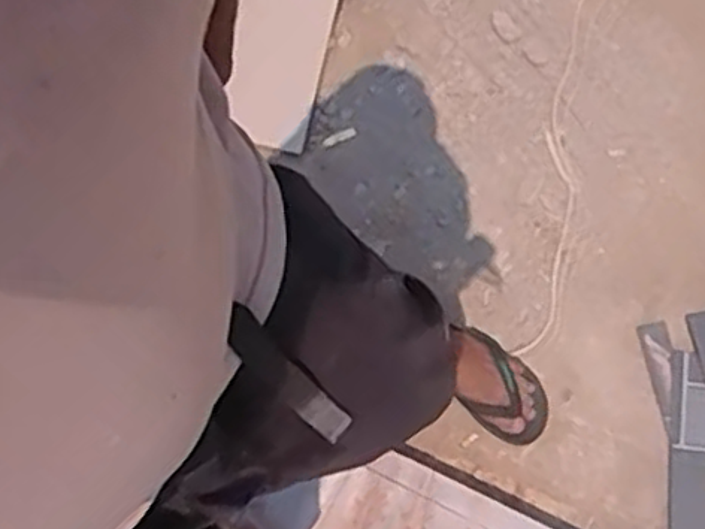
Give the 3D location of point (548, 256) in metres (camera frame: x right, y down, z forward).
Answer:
(0.313, -0.013, 1.457)

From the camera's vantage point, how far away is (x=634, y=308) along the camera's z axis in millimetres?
1406

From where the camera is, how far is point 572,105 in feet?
5.050

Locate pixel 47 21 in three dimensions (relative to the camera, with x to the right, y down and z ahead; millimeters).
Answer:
(-65, -51, 216)

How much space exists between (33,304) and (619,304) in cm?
125.4

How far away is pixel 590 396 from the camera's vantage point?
1.376 meters

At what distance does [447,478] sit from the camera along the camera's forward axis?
4.181ft

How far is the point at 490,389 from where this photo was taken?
1.306 m

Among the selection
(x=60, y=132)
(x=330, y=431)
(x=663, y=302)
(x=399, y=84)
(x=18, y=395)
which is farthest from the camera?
(x=399, y=84)

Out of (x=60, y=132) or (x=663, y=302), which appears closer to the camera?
(x=60, y=132)

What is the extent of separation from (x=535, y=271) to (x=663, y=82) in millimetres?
396

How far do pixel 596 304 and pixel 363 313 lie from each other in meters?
0.819

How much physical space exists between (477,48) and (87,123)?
54.83 inches

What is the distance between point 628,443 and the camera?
134.2 cm

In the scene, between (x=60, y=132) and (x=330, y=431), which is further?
(x=330, y=431)

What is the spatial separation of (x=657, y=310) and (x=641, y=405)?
154mm

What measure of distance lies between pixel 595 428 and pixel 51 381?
1.179 meters

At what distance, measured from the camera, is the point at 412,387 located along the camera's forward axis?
808 mm

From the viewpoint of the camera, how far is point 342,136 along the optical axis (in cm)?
158.3

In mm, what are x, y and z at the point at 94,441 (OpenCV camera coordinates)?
(-90, 63, 334)

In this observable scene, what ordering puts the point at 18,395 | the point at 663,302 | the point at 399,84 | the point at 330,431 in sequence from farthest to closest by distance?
the point at 399,84, the point at 663,302, the point at 330,431, the point at 18,395

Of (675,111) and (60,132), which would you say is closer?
(60,132)

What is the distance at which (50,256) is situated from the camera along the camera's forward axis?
25.9 cm
